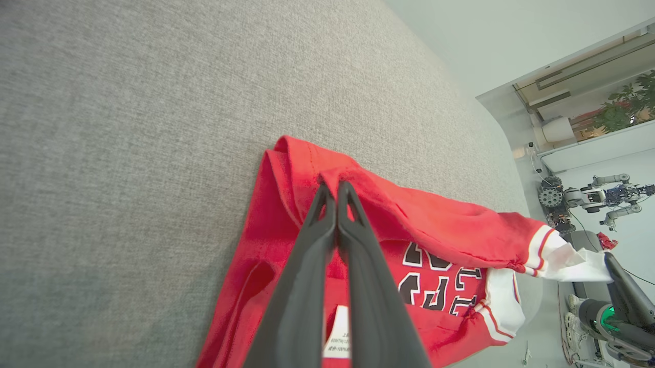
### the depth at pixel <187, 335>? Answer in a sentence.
From where the picture was taken, pixel <187, 335> is about 4 in away.

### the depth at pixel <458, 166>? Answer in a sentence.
From where the picture was taken, pixel <458, 166> is about 12 in away.

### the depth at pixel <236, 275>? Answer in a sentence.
From where the picture was taken, pixel <236, 275> is about 5 in away.

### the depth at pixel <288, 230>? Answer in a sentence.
From where the picture was taken, pixel <288, 230> is about 5 in away.

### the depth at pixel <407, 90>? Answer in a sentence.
From where the picture was taken, pixel <407, 90> is about 11 in away.

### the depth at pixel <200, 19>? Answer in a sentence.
From where the picture was taken, pixel <200, 19> is about 5 in away.

